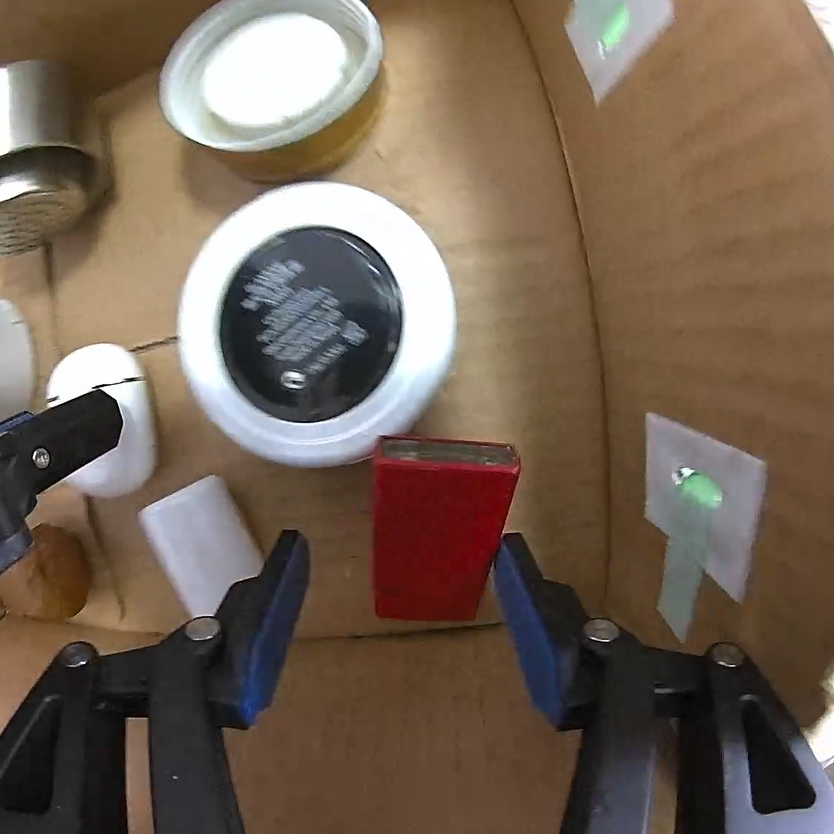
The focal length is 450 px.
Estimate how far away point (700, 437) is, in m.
0.092
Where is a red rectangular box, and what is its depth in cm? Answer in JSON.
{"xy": [441, 496], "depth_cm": 9.6}
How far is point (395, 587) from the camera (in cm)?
11.3
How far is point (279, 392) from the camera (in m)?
0.102
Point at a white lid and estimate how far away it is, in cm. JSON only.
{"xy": [279, 68], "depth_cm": 8.8}
